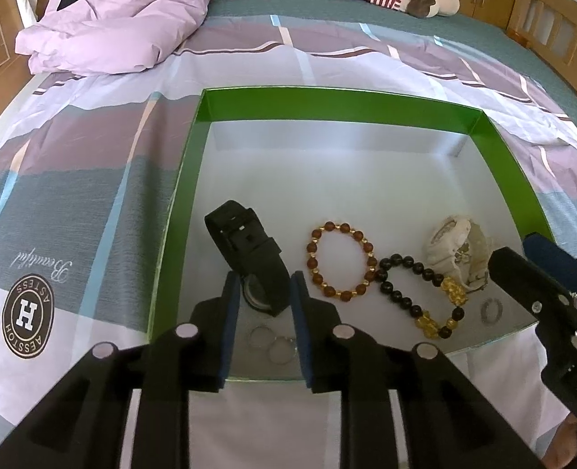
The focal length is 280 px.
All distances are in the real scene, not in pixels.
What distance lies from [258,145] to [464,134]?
0.721 feet

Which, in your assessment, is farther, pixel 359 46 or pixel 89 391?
pixel 359 46

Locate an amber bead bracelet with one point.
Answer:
(340, 261)

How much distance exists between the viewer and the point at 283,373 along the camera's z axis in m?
0.17

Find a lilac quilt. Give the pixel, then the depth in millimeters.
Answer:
[119,26], 282 millimeters

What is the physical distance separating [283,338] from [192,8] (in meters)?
0.57

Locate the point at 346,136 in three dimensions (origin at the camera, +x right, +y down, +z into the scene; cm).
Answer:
(5.5, -9.0, 24.4)

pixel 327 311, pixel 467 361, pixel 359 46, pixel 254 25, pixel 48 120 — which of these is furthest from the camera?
pixel 254 25

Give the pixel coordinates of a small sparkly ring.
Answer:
(492, 310)

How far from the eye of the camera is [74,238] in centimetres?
20.0

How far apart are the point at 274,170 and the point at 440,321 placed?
0.627ft

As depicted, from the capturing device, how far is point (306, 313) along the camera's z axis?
0.09 meters

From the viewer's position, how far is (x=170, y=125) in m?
0.27

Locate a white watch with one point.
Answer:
(457,243)

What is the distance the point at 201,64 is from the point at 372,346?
429 millimetres

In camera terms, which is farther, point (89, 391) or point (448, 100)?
point (448, 100)

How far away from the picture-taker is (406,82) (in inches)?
13.32

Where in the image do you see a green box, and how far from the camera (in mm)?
(335, 103), 213 mm

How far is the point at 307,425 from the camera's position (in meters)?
0.15

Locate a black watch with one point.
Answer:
(250, 252)

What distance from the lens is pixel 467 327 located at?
0.595ft

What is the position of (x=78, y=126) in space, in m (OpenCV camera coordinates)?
(-0.281, -0.140, 0.272)

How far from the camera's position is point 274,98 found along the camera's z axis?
0.21 meters
